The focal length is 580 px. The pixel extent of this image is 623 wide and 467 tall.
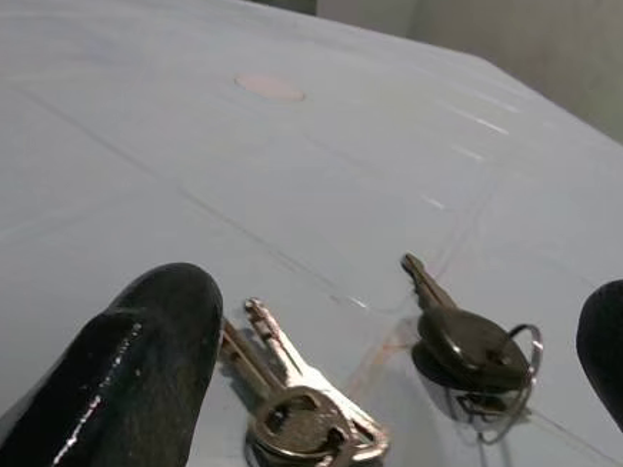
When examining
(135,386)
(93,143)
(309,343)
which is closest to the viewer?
(135,386)

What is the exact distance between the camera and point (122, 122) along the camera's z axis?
0.285m

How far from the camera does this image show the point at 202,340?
9.2 centimetres

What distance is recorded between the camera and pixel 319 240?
227 mm

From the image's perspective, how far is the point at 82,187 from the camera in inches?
8.75

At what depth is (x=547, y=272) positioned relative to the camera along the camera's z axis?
24.9 cm

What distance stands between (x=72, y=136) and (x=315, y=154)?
0.116m

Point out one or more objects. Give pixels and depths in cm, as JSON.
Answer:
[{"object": "black-headed key", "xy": [470, 347], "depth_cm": 16.6}]

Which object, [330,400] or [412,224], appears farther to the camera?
[412,224]

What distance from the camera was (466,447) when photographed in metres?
0.149

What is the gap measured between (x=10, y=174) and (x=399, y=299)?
0.147 meters

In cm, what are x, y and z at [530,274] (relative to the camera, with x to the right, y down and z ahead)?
(9.6, 1.8, 24.3)

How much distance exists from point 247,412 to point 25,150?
15.5 centimetres

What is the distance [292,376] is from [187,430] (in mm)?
68

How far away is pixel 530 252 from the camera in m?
0.264

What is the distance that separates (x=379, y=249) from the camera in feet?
0.762

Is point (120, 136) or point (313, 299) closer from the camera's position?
point (313, 299)

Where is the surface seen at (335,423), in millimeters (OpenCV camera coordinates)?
(6, 45, 135)
